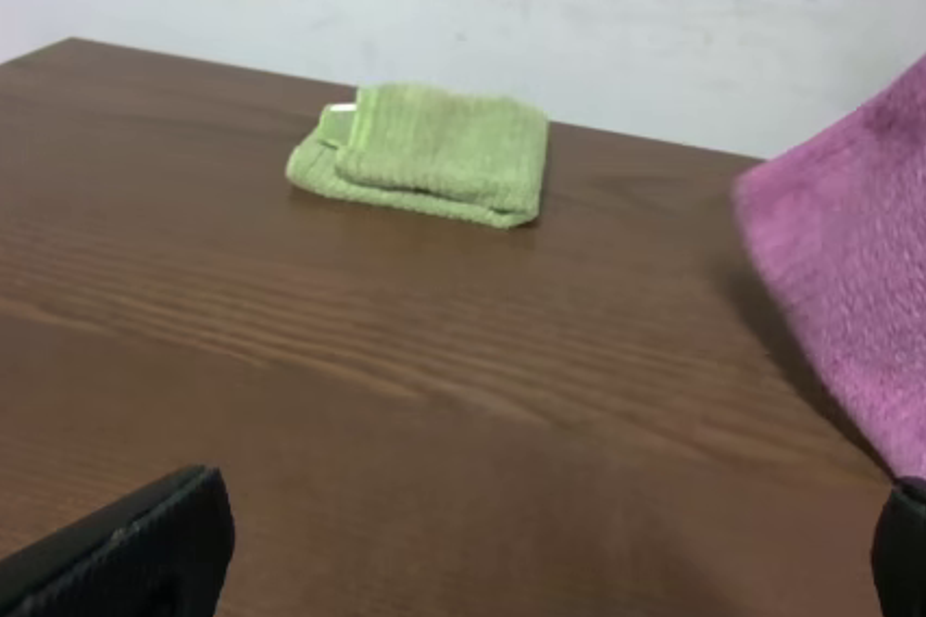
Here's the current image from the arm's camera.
Left or right of the gripper: the cloth located at (435, 150)?
Answer:
left
How far in front of the tool tip does the cloth located at (435, 150) sit along the approach axis, ignoring sideways offset? Use m. No need to be exact.
Answer:
0.39
